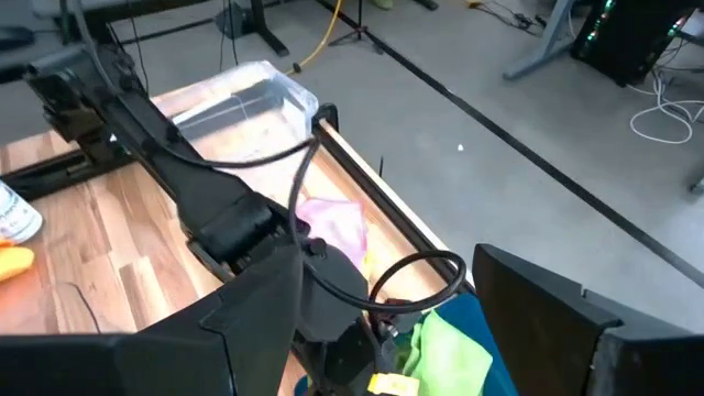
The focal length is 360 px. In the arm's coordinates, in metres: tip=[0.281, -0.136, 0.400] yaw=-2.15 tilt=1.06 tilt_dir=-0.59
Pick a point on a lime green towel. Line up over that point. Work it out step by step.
Lime green towel: at (448, 362)
Going straight down, the gripper lands: below the picture
Offset right in the picture ≈ 0.088 m
Offset up in the picture ≈ 0.055 m
Picture right, in the arm's axes = (cos(yaw), sin(yaw)) = (cos(-2.15), sin(-2.15)) = (-0.547, -0.837)
Picture up, in the arm's axes = (-sin(yaw), cos(yaw)) = (0.837, -0.547)
Move = offset right × picture right + offset up × picture up = 0.088 × (-0.547, -0.837) + 0.055 × (0.837, -0.547) = (-0.002, -0.104) m
Target = tip + move = (0.281, -0.136) + (-0.002, -0.104) = (0.279, -0.240) m
Distance to move = √((-0.002)² + (-0.104)²) = 0.104 m
Lined up to begin with (within 0.02 m)? 0.104 ≥ 0.02, so no
